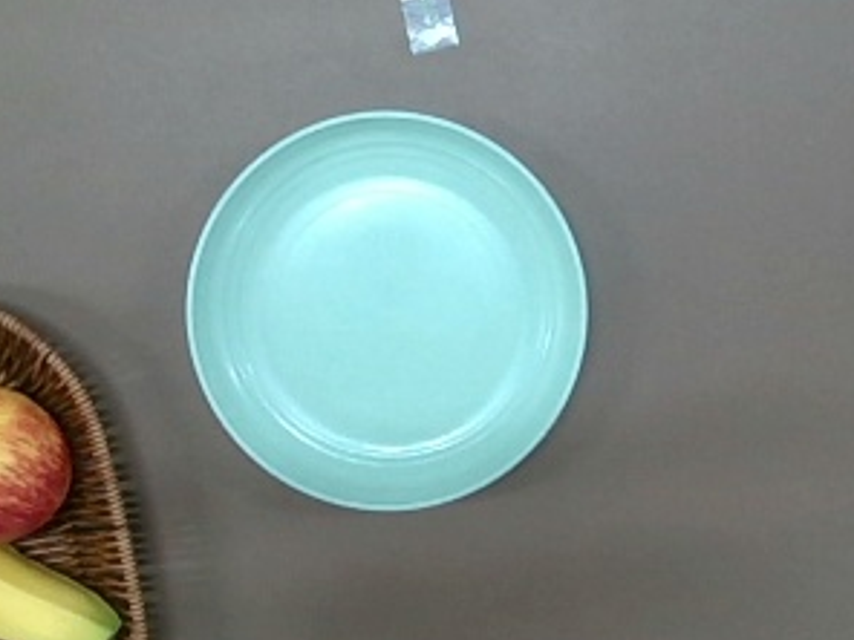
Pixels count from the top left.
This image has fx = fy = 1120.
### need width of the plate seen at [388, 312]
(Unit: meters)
0.200 meters.

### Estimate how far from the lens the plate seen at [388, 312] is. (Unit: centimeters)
56.9 centimeters.

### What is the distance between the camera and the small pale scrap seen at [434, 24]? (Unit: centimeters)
56.1 centimeters.

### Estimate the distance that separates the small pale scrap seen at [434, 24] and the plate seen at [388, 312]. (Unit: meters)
0.147 meters.

